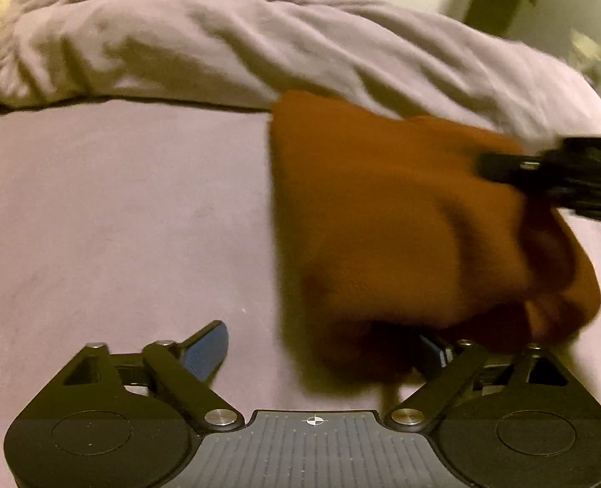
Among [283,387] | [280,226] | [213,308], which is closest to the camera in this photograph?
[283,387]

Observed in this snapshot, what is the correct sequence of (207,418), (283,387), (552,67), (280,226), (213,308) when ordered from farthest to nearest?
1. (552,67)
2. (280,226)
3. (213,308)
4. (283,387)
5. (207,418)

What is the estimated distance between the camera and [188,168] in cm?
24.7

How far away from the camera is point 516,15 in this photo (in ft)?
6.348

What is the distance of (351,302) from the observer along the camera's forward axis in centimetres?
11.2

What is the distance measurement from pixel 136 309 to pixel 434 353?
5.91 inches

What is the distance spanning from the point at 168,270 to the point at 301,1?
44.5 cm

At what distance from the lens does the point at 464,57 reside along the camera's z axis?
1.086 ft

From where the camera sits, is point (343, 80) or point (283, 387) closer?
point (283, 387)

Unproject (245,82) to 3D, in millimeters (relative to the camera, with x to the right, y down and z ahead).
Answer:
(-61, -174, 308)

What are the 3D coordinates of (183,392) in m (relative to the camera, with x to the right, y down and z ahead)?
(-0.030, 0.037, 0.070)

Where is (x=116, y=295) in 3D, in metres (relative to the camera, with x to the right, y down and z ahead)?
(-0.106, 0.029, 0.158)

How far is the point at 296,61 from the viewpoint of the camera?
0.302 m

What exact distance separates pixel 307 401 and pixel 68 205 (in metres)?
0.215

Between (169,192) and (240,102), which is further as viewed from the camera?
(240,102)

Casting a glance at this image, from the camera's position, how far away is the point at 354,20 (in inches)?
13.00

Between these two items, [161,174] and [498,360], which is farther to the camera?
[161,174]

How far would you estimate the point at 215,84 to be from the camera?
30.7 centimetres

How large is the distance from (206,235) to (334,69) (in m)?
0.236

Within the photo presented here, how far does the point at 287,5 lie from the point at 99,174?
1.010 feet

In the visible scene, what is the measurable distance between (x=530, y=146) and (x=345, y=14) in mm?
330

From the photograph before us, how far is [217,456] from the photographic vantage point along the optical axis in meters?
0.049

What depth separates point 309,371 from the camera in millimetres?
151
